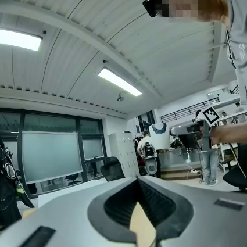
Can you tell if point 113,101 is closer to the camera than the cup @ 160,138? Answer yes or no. no
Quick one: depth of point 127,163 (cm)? 290.4
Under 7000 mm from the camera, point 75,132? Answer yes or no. yes
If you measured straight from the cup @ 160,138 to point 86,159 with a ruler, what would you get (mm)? 2989
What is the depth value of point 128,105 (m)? 3.605
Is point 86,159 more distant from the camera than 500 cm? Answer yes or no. no
